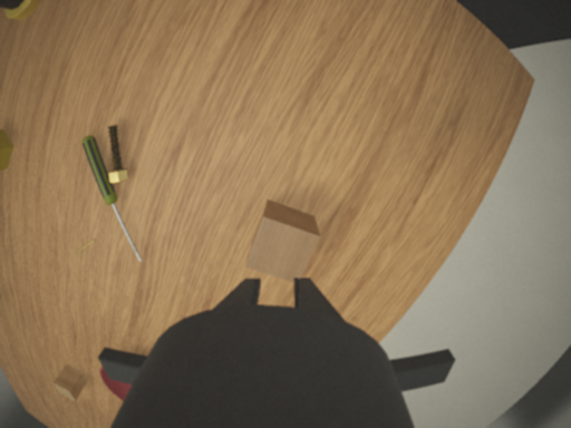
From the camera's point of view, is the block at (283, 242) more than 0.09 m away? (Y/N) Y
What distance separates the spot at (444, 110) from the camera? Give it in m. I'd estimate 0.216 m.
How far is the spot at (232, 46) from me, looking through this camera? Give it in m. The camera is 0.201 m from the spot at (232, 46).
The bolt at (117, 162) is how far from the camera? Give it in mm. That's 223 mm.
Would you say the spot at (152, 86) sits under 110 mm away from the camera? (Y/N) N
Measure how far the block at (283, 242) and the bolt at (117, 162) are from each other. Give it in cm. I'd say 17.6 cm.
